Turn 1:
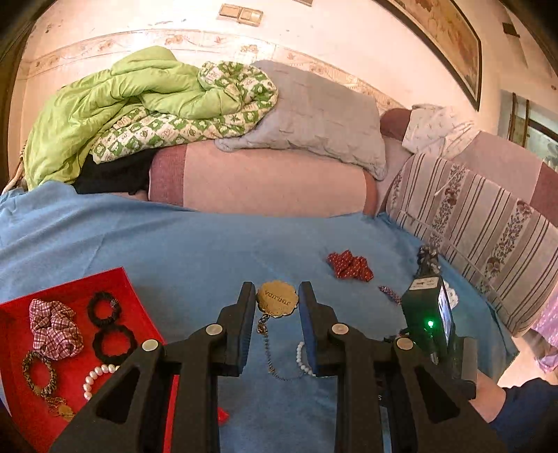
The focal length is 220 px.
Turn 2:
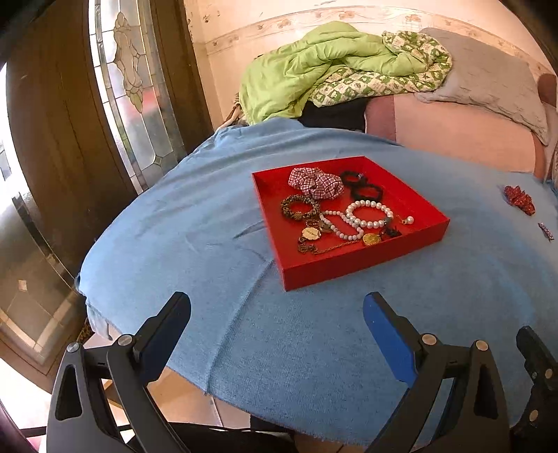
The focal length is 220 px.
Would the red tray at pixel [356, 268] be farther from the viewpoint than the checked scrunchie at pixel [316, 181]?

no

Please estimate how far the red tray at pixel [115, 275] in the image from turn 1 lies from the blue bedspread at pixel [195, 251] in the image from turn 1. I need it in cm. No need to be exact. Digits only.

17

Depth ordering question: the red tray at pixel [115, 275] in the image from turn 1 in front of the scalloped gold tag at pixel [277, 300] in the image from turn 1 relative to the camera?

no

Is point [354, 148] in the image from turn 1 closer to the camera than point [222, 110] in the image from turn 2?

yes

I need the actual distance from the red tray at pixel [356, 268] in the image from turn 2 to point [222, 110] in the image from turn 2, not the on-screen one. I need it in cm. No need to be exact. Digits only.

127

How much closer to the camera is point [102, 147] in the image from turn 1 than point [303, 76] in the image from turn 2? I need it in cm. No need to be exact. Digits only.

20

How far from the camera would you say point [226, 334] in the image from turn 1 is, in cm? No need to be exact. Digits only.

8

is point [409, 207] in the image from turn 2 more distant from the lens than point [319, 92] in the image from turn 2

no

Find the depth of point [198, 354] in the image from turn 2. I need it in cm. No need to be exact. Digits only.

18

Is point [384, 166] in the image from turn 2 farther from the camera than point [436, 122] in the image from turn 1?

no

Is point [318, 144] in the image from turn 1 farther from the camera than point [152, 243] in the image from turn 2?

yes

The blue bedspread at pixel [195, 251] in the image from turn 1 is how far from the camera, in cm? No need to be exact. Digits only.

38

